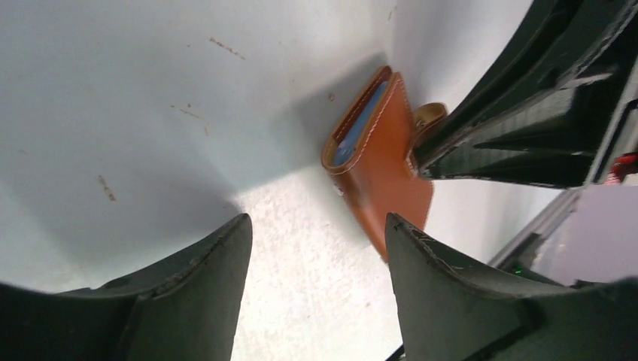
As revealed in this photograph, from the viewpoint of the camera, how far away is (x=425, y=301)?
0.302ft

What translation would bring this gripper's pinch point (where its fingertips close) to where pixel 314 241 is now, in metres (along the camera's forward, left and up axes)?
(0.037, 0.002, -0.017)

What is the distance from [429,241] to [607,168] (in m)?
0.106

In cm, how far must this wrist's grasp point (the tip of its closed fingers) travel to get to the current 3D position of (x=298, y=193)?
2.4

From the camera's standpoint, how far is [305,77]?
150mm

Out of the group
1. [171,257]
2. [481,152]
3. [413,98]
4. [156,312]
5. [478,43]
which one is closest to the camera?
[156,312]

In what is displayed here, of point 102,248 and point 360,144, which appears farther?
point 360,144

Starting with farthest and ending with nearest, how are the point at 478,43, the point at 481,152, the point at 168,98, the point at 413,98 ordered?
the point at 478,43, the point at 413,98, the point at 481,152, the point at 168,98

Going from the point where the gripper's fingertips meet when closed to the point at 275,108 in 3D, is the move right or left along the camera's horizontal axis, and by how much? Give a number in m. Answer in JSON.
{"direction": "left", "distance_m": 0.019}

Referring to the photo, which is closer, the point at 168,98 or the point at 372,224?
the point at 168,98

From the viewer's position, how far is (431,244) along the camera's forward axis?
0.104 m

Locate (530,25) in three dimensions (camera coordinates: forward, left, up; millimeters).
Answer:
(148, -97, 72)

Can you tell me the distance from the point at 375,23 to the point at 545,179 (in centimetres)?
11.9

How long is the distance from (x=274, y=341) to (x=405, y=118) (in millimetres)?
151

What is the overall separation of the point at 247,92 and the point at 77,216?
76 millimetres

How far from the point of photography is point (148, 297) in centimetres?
6.1

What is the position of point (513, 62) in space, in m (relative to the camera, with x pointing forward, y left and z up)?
(0.153, -0.092, 0.057)

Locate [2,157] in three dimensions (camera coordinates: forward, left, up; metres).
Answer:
(0.092, 0.092, 0.007)

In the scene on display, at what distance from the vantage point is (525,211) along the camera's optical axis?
43.5cm

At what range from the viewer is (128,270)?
0.408ft

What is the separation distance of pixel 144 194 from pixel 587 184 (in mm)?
199

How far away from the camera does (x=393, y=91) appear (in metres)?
0.167

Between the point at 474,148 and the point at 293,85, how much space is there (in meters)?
0.098

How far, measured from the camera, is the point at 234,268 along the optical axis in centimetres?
11.8

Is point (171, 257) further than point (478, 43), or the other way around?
point (478, 43)

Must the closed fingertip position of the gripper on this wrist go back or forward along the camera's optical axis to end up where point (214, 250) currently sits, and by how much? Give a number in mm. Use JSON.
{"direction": "back", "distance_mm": 51}

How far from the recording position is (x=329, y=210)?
0.187 meters
